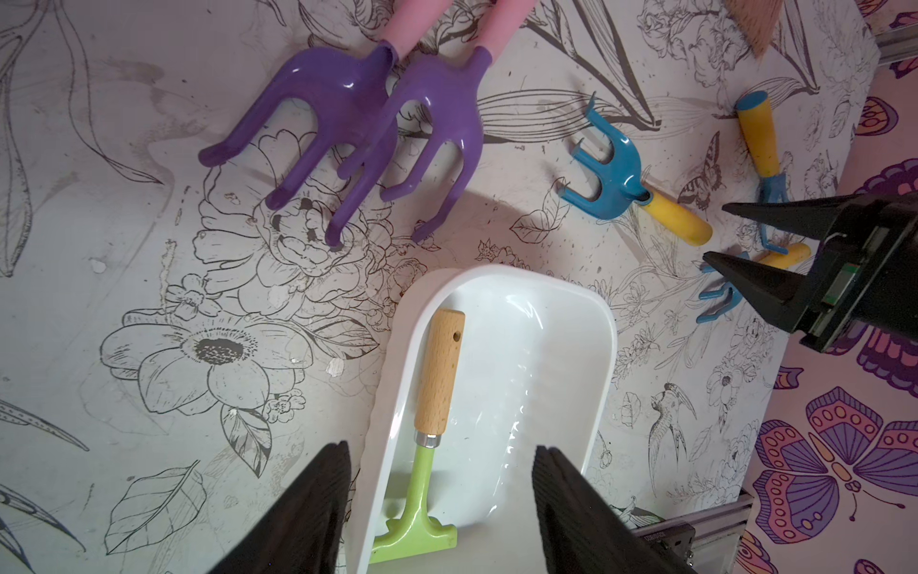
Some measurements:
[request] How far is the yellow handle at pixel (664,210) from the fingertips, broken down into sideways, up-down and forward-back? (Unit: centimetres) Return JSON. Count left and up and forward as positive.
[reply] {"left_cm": -20.9, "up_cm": 0.8, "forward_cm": 23.6}
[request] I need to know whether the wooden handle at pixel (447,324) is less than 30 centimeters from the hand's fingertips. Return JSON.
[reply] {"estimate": true}
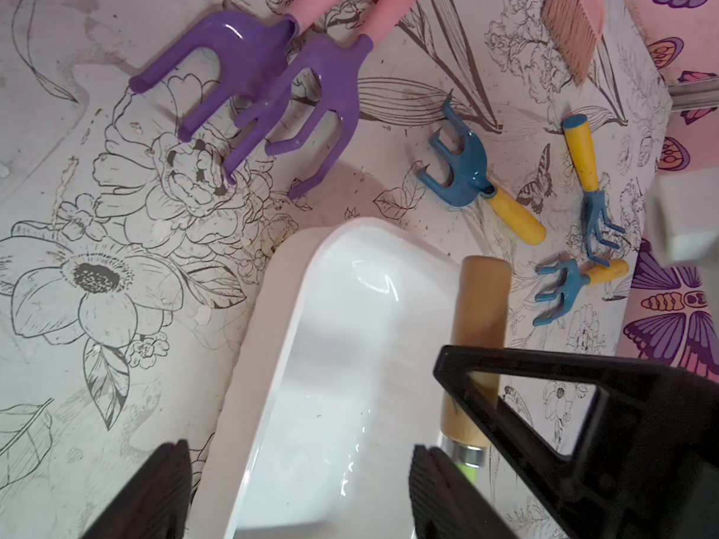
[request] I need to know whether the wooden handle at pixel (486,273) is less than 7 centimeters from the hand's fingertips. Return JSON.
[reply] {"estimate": false}
